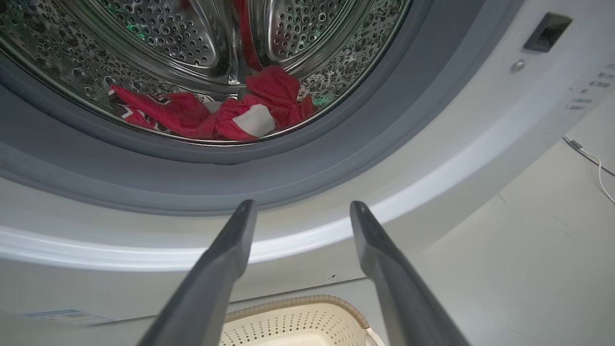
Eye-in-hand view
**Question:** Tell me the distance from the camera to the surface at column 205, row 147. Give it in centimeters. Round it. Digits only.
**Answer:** 20

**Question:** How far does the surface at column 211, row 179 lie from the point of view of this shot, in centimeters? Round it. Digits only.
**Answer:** 19

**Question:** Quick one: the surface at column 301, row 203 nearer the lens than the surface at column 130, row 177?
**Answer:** No.

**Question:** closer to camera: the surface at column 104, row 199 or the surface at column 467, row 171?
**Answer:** surface at column 104, row 199

